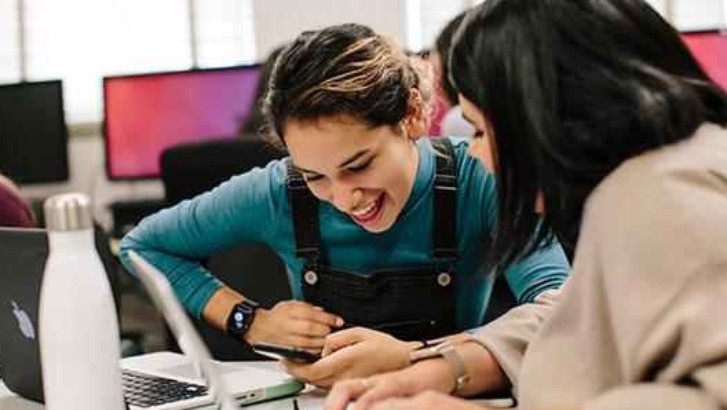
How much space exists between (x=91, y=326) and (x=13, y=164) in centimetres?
292

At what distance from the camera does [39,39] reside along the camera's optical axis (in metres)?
4.02

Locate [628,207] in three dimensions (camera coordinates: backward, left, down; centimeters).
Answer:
(-66, -19, 0)

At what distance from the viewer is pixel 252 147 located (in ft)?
5.75

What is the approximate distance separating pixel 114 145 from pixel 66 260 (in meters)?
2.78

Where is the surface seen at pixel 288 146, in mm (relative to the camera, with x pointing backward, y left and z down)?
(-1302, 108, -84)

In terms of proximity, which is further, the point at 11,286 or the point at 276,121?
the point at 276,121

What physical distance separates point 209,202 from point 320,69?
328 millimetres

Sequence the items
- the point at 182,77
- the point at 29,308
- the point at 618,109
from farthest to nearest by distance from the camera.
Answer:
the point at 182,77 > the point at 29,308 > the point at 618,109

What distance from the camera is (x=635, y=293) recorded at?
0.64 metres

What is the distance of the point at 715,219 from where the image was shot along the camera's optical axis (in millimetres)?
620

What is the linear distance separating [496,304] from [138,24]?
2756 mm

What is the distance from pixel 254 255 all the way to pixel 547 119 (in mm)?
1074

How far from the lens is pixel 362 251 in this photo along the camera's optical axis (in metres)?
1.42

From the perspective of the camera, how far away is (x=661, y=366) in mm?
641

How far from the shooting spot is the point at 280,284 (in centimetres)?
171

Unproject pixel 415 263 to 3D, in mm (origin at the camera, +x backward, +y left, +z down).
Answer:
(-1397, -80, 90)

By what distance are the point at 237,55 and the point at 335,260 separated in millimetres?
2566

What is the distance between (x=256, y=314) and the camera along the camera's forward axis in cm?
137

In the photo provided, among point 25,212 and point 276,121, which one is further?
point 25,212

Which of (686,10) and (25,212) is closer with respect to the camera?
(25,212)

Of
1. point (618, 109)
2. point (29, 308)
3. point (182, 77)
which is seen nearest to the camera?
point (618, 109)

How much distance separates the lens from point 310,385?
1144 millimetres
